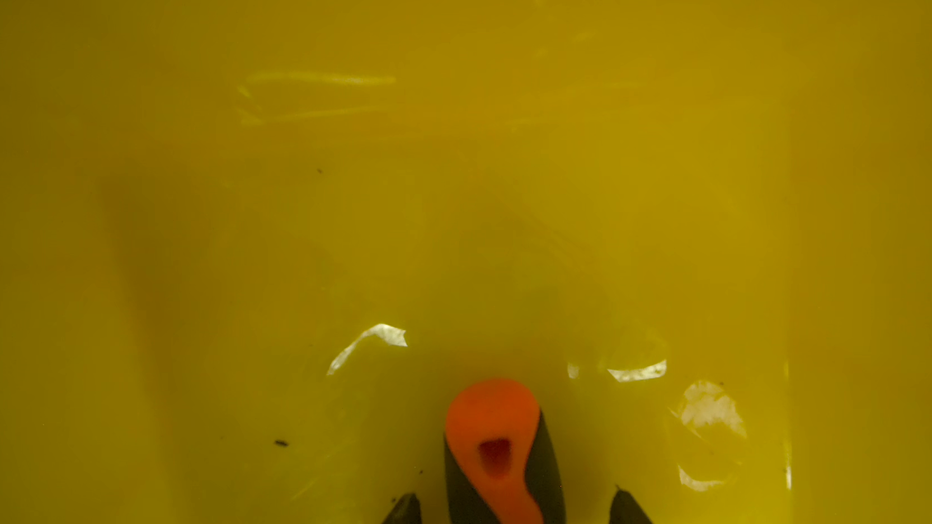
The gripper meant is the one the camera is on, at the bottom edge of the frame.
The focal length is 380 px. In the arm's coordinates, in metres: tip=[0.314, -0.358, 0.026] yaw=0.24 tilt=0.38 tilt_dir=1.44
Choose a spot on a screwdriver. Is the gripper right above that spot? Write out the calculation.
Screwdriver: at (503, 476)
Spot straight below the gripper: (516, 520)
Gap right in the image: about -0.005 m
Gap up in the image: about 0.022 m
Image right, in the arm's axes = (cos(yaw), sin(yaw)) = (cos(0.24), sin(0.24)) = (0.971, 0.238)
Image up, in the arm's axes = (-sin(yaw), cos(yaw)) = (-0.238, 0.971)
Move = gap right * image right + gap up * image up = -0.005 * (0.971, 0.238) + 0.022 * (-0.238, 0.971) = (-0.010, 0.020) m
New position = tip + move = (0.314, -0.358) + (-0.010, 0.020) = (0.304, -0.338) m
Distance to move = sqrt((-0.010)^2 + 0.020^2) = 0.022 m
Lined up (within 0.02 m)? 0.022 >= 0.02, so no
